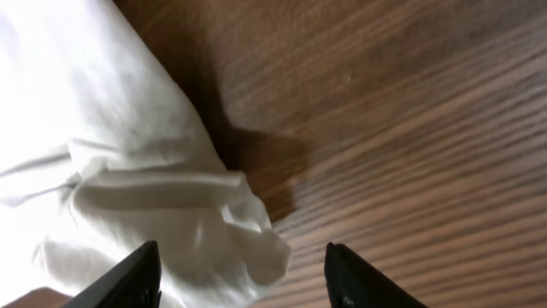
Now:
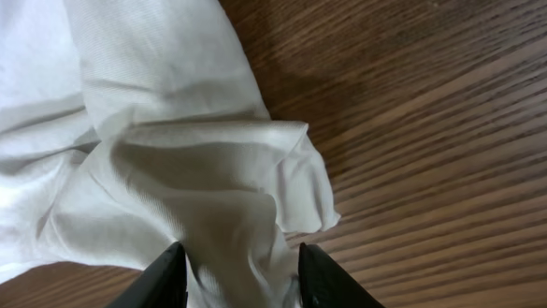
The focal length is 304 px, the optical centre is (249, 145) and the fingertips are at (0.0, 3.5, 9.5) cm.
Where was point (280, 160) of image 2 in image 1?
[225, 203]
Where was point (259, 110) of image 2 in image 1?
[212, 160]
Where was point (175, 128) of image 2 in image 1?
[137, 176]
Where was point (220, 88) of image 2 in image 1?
[175, 145]
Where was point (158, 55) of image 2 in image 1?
[121, 124]
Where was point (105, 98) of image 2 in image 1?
[82, 152]
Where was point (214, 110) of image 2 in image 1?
[169, 162]
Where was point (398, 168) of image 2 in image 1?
[339, 210]
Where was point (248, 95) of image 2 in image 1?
[199, 149]
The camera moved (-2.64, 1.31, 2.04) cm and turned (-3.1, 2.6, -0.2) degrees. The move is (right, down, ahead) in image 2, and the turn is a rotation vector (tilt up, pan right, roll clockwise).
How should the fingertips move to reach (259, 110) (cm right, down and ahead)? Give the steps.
In image 1: (212, 160)
Lens distortion: small
Without the rotation = (212, 160) rotated by (3.1, -2.6, 0.2) degrees = (198, 143)
Parallax in x = 198 − 259 = -61 px
Pixels from centre = 198 − 249 = -51 px
Depth = (focal length × move right − pixels from centre × move ahead) / parallax = (304 × (-2.64) − (-51) × 2.04) / (-61) = (-802.56 − (-104.04)) / (-61) = -698.52 / (-61) = 11.5 cm
Right of the camera = (x − centre x) × depth / focal length = (259 − 249) × 11.5 / 304 = 0.4 cm
Down from the camera = (y − centre y) × depth / focal length = (110 − 145) × 11.5 / 304 = -1.3 cm
Offset = (right, down, depth) − fingertips = (0.4, -1.3, 11.5) − (0.0, 3.5, 9.5) = (0.4, -4.8, 2.0) cm
Between the fingers? no
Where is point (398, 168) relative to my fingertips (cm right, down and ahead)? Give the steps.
In image 1: (339, 210)
Lens distortion: small
Without the rotation = (339, 210) rotated by (3.1, -2.6, 0.2) degrees = (323, 193)
Parallax in x = 323 − 398 = -75 px
Pixels from centre = 323 − 249 = 74 px
Depth = (focal length × move right − pixels from centre × move ahead) / parallax = (304 × (-2.64) − 74 × 2.04) / (-75) = (-802.56 − 150.96) / (-75) = -953.52 / (-75) = 12.7 cm
Right of the camera = (x − centre x) × depth / focal length = (398 − 249) × 12.7 / 304 = 6.2 cm
Down from the camera = (y − centre y) × depth / focal length = (168 − 145) × 12.7 / 304 = 1.0 cm
Offset = (right, down, depth) − fingertips = (6.2, 1.0, 12.7) − (0.0, 3.5, 9.5) = (6.2, -2.5, 3.2) cm
Between the fingers? no
